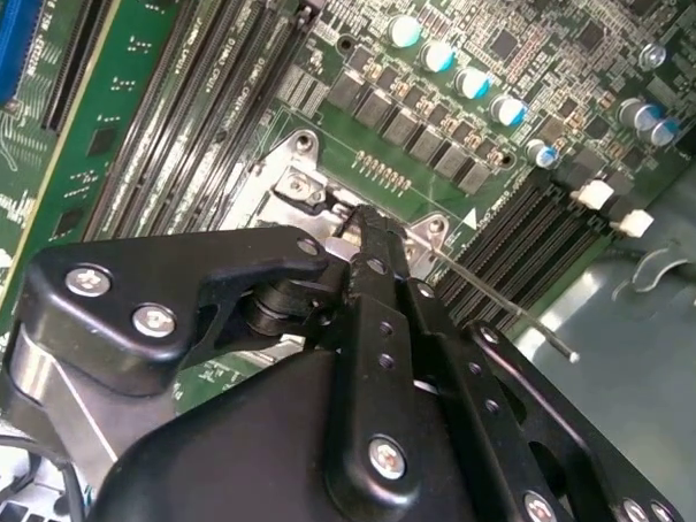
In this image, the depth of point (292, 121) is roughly 147 mm.
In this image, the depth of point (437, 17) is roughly 134 mm.
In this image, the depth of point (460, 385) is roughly 87 mm.
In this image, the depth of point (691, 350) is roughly 136 mm.
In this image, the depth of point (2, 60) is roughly 126 mm.
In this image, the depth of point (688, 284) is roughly 146 mm.
